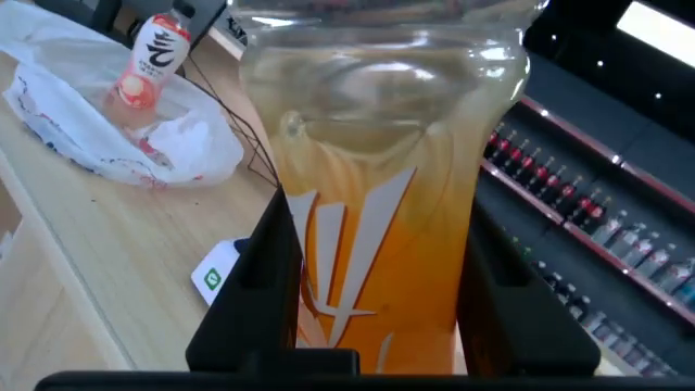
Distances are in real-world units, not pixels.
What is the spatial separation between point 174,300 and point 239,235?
169 mm

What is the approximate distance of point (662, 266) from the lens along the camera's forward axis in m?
1.529

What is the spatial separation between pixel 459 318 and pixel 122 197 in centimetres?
41.7

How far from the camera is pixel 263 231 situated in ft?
0.309

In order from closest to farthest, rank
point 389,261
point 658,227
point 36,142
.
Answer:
point 389,261 → point 36,142 → point 658,227

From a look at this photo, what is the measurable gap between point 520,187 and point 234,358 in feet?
6.733

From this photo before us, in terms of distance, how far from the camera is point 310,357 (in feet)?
0.210

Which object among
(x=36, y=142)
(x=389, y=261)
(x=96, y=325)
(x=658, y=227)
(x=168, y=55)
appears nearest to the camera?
(x=389, y=261)

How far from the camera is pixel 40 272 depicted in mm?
305

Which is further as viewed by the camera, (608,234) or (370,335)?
(608,234)

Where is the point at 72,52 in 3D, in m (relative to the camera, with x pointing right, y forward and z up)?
(-0.393, 0.511, 0.205)

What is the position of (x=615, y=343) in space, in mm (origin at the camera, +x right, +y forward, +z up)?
(1199, 1548, -663)

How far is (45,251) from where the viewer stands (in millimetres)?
300

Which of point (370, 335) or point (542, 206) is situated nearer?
point (370, 335)

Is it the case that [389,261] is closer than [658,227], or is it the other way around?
[389,261]

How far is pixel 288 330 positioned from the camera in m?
0.077

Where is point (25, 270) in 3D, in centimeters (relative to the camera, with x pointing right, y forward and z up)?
(-28.6, 31.7, -6.9)

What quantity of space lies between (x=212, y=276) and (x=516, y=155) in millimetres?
1923

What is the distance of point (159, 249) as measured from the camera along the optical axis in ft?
1.202

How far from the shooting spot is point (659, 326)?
5.281 feet

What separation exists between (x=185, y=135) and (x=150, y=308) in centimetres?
25.0

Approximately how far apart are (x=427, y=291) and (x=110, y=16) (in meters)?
1.003

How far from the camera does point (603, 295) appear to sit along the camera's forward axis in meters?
1.725
